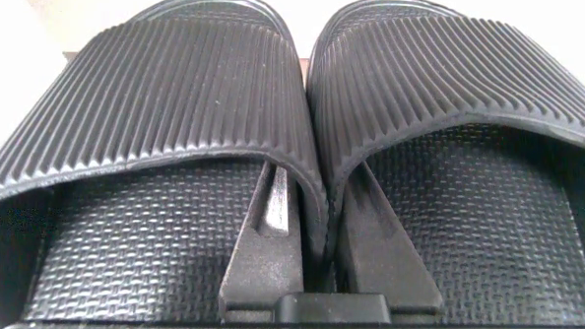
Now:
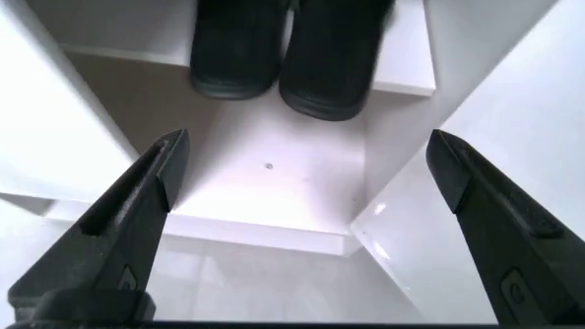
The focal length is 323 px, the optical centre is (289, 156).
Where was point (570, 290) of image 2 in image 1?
on the gripper
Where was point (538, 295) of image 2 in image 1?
on the gripper
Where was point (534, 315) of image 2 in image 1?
on the gripper
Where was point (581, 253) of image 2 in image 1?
on the gripper
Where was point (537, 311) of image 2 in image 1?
on the gripper
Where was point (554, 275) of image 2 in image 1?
on the gripper
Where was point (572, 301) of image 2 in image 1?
on the gripper
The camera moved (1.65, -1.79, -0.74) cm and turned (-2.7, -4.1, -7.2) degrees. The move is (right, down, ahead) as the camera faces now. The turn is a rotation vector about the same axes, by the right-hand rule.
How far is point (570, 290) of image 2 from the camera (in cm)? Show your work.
Same point in image 1: it moves with the camera, so can't triangulate
Depth by eye: about 6.4 cm
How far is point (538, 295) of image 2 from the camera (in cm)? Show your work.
Same point in image 1: it moves with the camera, so can't triangulate
Depth by eye: about 7.2 cm
